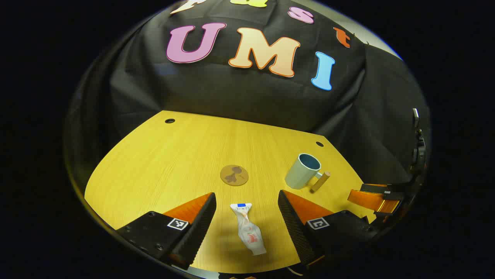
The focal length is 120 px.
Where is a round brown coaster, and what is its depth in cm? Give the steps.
Pixel: (233, 175)
Endpoints: (220, 175), (248, 175)
Size in pixels = 248 − 220 = 28 px
Real size ≈ 7.9 cm
Distance = focal length × real size ÷ size in pixels = 120 × 7.9 ÷ 28 = 33.9 cm
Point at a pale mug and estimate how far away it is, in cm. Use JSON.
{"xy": [303, 171], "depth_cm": 27.8}
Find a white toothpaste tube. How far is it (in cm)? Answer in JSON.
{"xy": [247, 228], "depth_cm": 18.5}
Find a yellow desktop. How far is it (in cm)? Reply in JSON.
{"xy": [162, 162], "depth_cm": 30.3}
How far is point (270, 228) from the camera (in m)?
0.210
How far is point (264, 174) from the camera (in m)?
0.363
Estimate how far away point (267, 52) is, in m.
0.448
